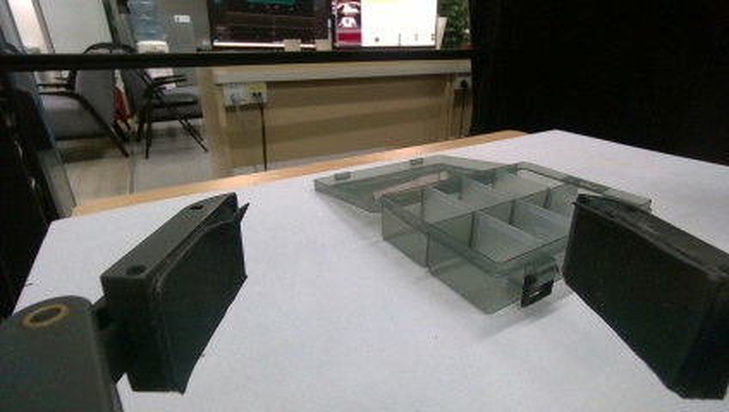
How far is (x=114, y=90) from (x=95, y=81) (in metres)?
0.16

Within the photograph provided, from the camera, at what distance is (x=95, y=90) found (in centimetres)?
262.9

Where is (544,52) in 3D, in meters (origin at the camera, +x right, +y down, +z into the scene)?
(0.539, -0.455, 1.098)

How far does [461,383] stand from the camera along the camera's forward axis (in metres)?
0.19

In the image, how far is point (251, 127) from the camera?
155.7 cm

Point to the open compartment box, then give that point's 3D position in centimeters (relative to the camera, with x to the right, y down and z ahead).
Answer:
(482, 215), at (9.1, 0.8, 28.3)

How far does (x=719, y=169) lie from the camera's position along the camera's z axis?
19.78 inches

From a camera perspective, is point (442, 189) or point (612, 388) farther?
point (442, 189)

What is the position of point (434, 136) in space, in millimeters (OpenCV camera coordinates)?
(354, -340, 1844)

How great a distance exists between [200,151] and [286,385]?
306.0 centimetres

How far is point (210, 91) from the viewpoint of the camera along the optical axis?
1512 mm

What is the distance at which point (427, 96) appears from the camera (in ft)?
5.77

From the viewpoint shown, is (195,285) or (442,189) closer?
(195,285)

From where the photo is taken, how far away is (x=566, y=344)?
0.22 m

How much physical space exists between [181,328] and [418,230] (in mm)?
221

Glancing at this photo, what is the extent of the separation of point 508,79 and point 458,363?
121.7cm

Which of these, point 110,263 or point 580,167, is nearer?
point 110,263

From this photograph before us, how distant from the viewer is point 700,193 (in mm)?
434
